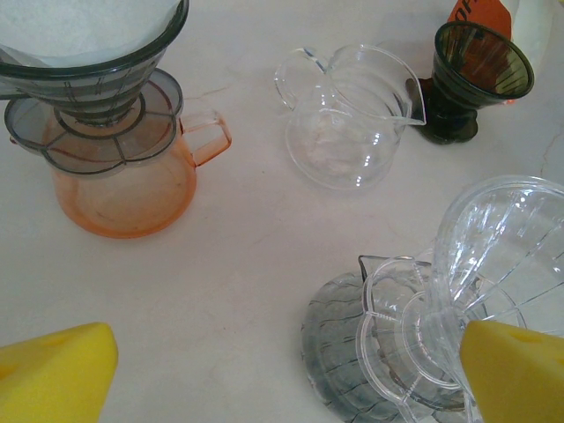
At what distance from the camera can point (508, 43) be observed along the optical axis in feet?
1.165

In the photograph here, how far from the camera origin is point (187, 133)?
32.0 cm

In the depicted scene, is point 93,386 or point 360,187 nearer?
point 93,386

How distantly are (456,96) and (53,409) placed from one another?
14.82 inches

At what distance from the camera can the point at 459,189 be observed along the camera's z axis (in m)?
0.362

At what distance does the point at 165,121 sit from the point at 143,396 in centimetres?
17.7

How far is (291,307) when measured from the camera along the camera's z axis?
0.269m

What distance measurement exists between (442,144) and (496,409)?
35.2cm

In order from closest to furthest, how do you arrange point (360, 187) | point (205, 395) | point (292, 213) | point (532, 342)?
point (532, 342) < point (205, 395) < point (292, 213) < point (360, 187)

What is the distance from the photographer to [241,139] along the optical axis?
1.082 feet

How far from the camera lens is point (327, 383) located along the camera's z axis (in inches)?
8.90

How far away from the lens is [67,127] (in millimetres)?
198

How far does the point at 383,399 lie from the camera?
0.646 feet

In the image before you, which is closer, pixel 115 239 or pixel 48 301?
pixel 48 301

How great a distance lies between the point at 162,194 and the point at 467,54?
0.346 metres

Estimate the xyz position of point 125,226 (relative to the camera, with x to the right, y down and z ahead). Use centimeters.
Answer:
(-12.1, 1.2, 26.7)

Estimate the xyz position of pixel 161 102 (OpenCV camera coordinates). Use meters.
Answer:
(-0.077, -0.069, 0.221)

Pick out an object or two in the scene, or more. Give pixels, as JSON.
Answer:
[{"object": "clear dripper", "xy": [493, 255]}]
